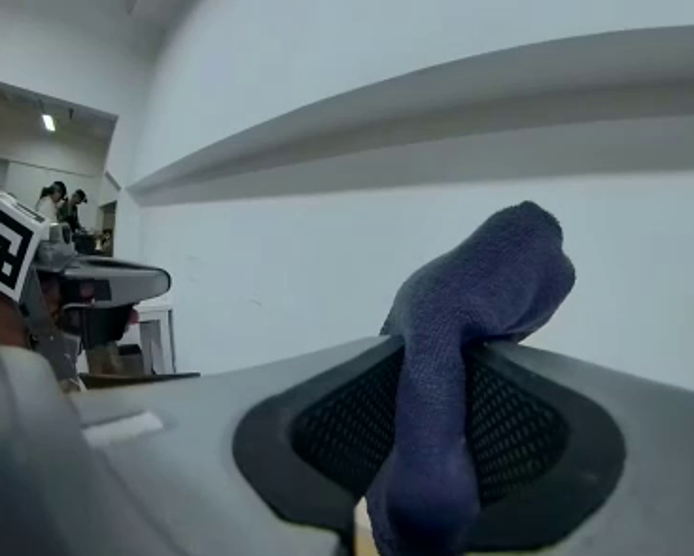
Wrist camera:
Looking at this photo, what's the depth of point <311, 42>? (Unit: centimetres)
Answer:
about 51.0 centimetres
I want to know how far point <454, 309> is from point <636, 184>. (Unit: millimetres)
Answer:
about 432 millimetres
